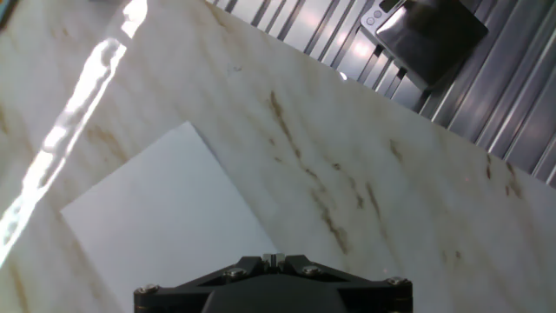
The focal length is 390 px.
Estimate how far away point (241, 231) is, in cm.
51.8
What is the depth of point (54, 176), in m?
0.54
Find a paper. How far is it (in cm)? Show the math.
Position in the image: (162, 222)
Edge pixels: (99, 274), (232, 185)
Size in the image = √((232 - 99)² + (274 - 185)²) = 160 px
True size ≈ 21.4 cm
Distance = focal length × true size / size in the image = 390 × 21.4 / 160 = 52.2 cm
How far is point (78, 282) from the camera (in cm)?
52.9
